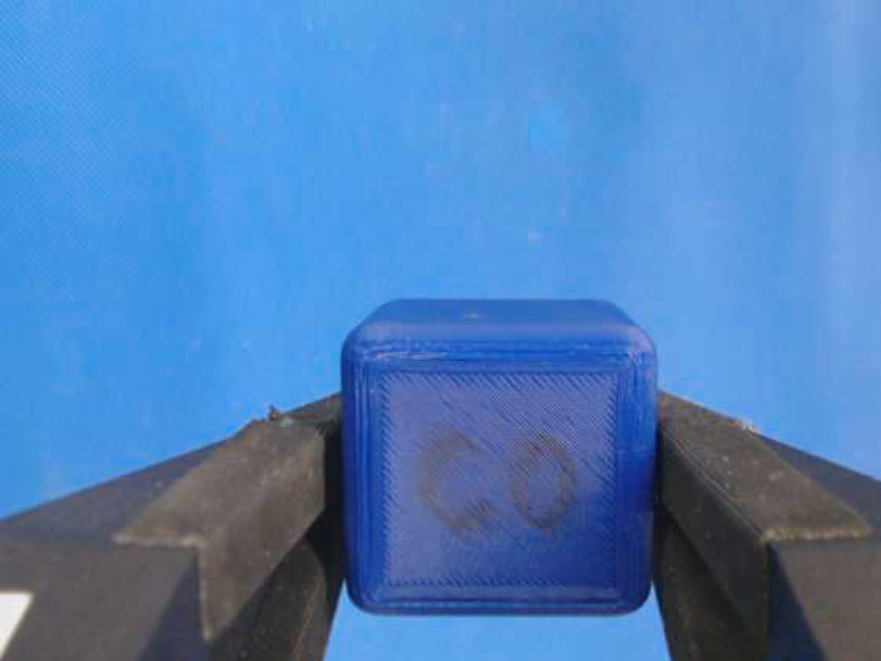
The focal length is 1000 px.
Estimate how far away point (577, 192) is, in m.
0.274
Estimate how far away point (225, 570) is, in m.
0.095
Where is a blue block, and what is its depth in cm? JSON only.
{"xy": [500, 416], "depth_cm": 12.3}
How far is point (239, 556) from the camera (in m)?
0.098
